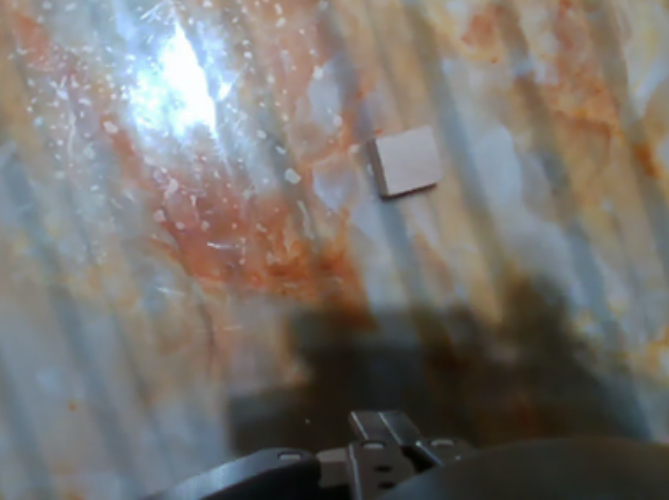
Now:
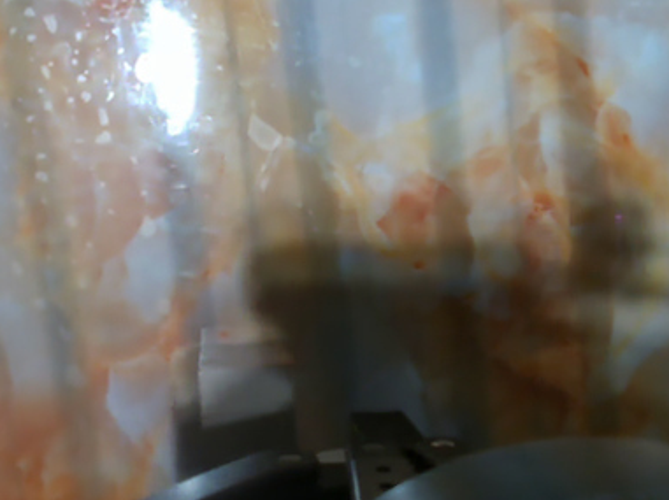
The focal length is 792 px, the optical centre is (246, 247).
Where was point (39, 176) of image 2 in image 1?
[246, 55]
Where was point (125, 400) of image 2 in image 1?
[325, 186]
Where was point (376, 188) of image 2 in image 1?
[456, 17]
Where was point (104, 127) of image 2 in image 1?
[280, 15]
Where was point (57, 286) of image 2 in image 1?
[270, 122]
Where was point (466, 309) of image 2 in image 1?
[530, 83]
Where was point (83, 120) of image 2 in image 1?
[266, 14]
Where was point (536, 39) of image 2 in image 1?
out of view
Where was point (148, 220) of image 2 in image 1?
[318, 68]
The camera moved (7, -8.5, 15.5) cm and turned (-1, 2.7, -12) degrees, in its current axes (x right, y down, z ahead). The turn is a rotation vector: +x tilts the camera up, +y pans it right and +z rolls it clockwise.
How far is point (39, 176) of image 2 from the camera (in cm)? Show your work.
In image 1: (246, 55)
Lens distortion: small
Without the rotation = (246, 55) rotated by (1, -2.7, 12) degrees = (250, 41)
Disparity in x = 250 - 39 = 211 px
Pixels from centre = 250 - 246 = 4 px
Depth = (focal length * move right - pixels from centre * move ahead) / disparity = (792 * 7 - 4 * 15.5) / 211 = (5544 - 62) / 211 = 5482 / 211 = 26.0 cm
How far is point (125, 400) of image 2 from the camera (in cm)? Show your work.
In image 1: (325, 186)
Lens distortion: small
Without the rotation = (325, 186) rotated by (1, -2.7, 12) degrees = (300, 186)
Disparity in y = 186 - 400 = -214 px
Pixels from centre = 186 - 247 = -61 px
Depth = (focal length * move down - pixels from centre * move ahead) / disparity = (792 * (-8.5) - (-61) * 15.5) / (-214) = (-6732 - (-945.5)) / (-214) = -5786.5 / (-214) = 27.0 cm
